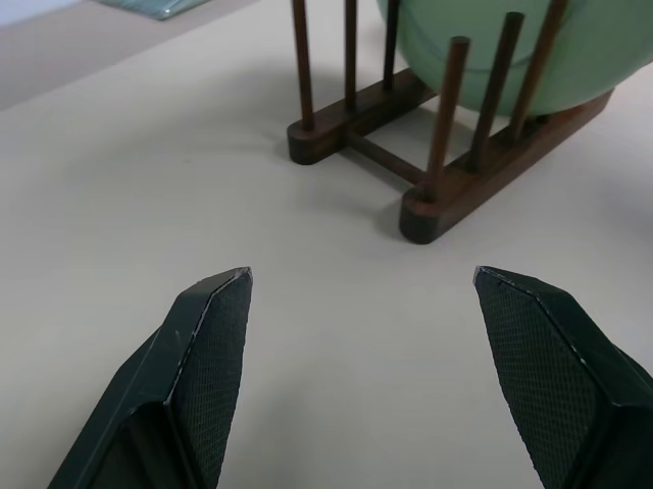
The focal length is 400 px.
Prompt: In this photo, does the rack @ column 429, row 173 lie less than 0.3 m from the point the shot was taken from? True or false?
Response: True.

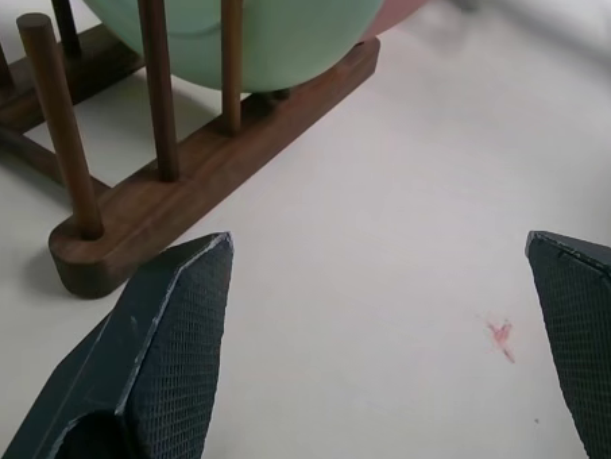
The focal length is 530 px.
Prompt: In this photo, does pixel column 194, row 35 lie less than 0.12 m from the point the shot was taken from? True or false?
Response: False.

